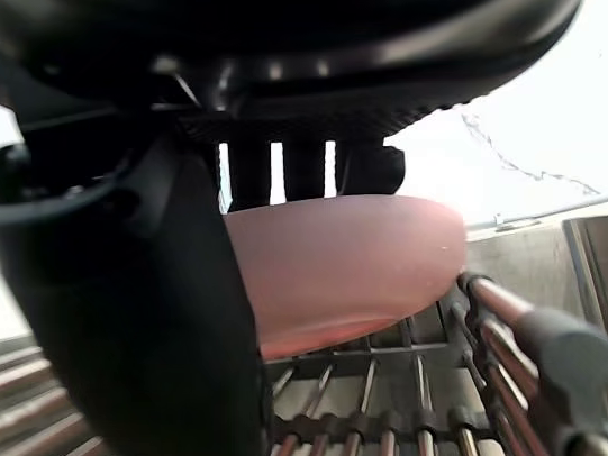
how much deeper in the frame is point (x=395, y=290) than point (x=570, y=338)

0.031 m

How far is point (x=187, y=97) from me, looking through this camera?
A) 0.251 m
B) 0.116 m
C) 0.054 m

C

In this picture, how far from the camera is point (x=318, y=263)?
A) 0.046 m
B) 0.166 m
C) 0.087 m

C

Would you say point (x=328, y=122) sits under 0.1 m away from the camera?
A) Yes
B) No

A

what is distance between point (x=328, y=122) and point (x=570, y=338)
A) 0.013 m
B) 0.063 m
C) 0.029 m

B

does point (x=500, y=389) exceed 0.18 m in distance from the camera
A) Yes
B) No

B

